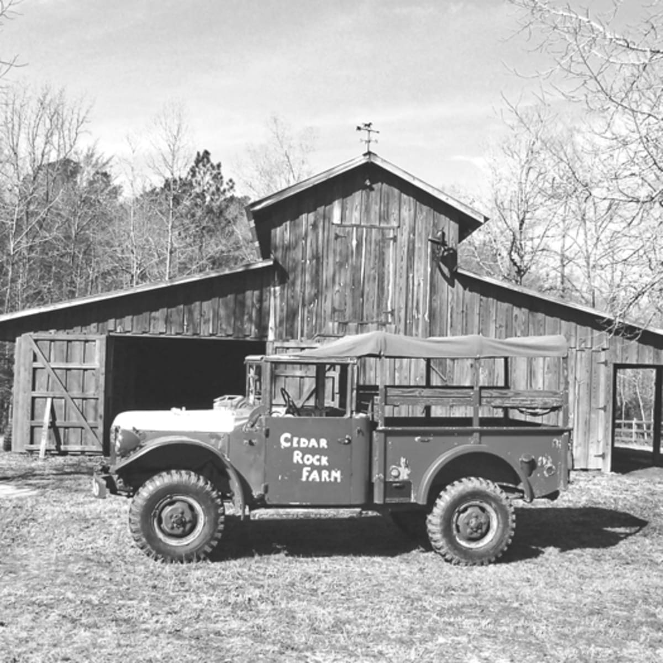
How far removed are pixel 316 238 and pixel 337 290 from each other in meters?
1.16

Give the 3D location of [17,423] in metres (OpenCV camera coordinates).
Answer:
(-6.29, 1.84, 16.38)

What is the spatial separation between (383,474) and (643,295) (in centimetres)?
465

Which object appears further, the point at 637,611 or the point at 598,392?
the point at 598,392

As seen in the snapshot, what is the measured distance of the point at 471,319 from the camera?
16.9 m

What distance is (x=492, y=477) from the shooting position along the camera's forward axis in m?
9.26

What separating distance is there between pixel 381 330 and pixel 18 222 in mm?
22133

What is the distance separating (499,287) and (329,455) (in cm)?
937

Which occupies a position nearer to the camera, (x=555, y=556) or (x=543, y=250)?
(x=555, y=556)

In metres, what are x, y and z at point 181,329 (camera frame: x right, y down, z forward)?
(-2.97, -0.04, 16.17)

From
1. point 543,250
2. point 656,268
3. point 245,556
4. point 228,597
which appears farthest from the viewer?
point 543,250

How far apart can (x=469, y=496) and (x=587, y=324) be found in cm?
944

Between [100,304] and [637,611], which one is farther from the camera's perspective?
[100,304]

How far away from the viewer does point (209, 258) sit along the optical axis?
3928cm

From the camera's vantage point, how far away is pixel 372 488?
877 centimetres

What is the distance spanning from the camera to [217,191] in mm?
42406

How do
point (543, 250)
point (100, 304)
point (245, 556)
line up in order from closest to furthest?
point (245, 556) → point (100, 304) → point (543, 250)

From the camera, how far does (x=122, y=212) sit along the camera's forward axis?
40844 millimetres

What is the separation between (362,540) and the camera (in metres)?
9.92

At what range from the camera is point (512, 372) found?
1702 centimetres

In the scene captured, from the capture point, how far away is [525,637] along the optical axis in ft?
21.0

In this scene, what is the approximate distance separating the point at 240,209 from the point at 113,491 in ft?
116

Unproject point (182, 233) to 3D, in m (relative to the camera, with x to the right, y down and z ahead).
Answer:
(-7.05, -4.61, 38.66)
